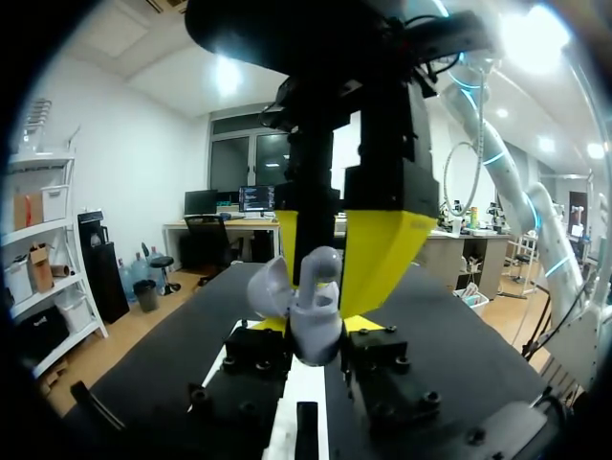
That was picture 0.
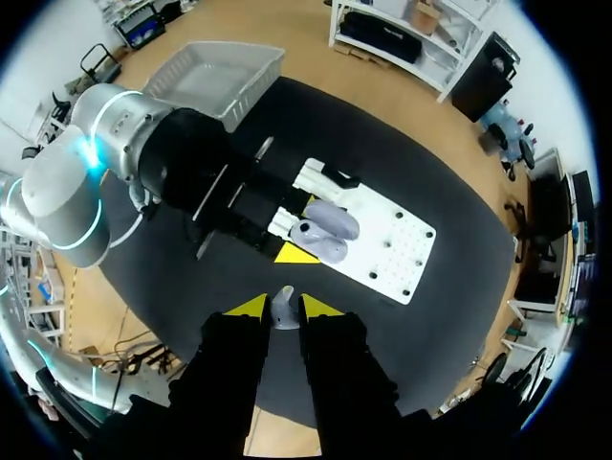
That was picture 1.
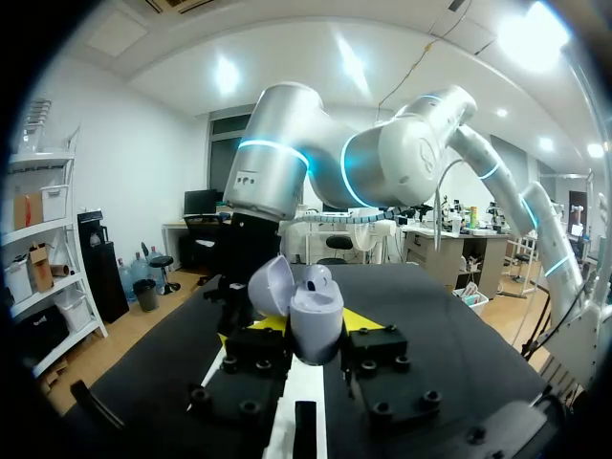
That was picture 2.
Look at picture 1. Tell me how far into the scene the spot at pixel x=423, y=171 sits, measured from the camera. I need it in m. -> Approximately 0.36 m.
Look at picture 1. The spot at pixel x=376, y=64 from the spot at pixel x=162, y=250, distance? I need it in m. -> ~2.08 m
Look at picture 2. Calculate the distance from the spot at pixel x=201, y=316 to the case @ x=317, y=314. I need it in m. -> Best guess: 0.38 m.
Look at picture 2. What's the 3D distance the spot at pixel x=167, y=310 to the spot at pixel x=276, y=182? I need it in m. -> approx 2.00 m
